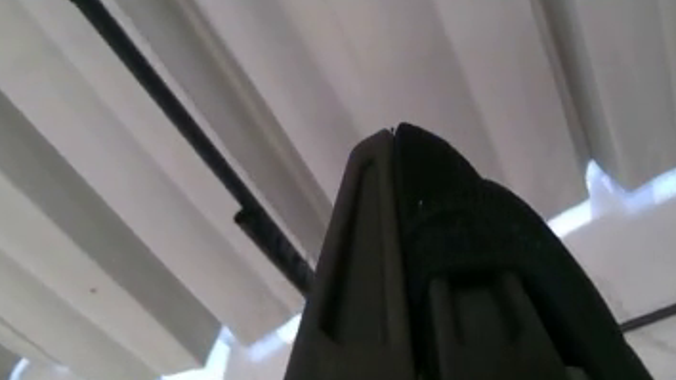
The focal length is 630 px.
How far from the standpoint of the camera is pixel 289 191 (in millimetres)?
1371

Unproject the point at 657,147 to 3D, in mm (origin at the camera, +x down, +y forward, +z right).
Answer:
(-92, 1349, 705)

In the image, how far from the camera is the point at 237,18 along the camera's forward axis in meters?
1.090

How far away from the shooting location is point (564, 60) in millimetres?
1222

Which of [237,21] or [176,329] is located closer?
[237,21]

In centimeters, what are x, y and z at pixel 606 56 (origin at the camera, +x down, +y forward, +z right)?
(-25.9, 118.4, 52.1)

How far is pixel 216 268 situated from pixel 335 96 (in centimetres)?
52.9

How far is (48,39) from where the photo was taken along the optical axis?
1075 millimetres

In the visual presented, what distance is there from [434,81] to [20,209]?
2.912ft

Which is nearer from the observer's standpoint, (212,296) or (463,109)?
(463,109)

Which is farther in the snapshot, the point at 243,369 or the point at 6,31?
the point at 243,369

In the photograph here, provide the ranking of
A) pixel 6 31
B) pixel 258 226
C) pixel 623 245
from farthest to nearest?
pixel 623 245 > pixel 6 31 > pixel 258 226

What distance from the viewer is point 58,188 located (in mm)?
1292

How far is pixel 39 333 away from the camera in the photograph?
1.501 m

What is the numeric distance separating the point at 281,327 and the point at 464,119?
28.49 inches

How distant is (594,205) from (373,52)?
0.668m

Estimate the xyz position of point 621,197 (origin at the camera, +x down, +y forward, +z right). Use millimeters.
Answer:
(18, 1415, 653)

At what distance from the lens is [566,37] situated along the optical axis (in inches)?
46.24

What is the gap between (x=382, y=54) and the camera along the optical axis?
1151 mm

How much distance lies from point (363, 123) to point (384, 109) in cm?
5.0

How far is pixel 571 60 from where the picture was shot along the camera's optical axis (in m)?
1.211

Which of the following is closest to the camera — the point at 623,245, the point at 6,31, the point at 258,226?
the point at 258,226

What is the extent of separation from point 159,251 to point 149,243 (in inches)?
1.16
